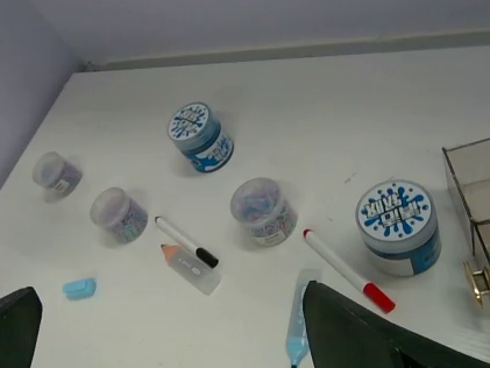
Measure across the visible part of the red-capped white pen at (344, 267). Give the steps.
Physical size ≈ 12.1 cm
Opposite edges: (304, 231), (391, 309)
Size in the image = √((391 - 304)² + (309 - 231)²) = 117 px
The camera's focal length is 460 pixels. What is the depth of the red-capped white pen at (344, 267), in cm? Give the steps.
Depth = focal length · physical size / size in the image = 460 · 12.1 / 117 = 47.6 cm
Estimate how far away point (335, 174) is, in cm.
51.9
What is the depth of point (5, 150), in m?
0.90
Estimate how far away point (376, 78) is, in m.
0.56
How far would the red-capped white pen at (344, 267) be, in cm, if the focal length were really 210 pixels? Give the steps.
Depth = focal length · physical size / size in the image = 210 · 12.1 / 117 = 21.7 cm
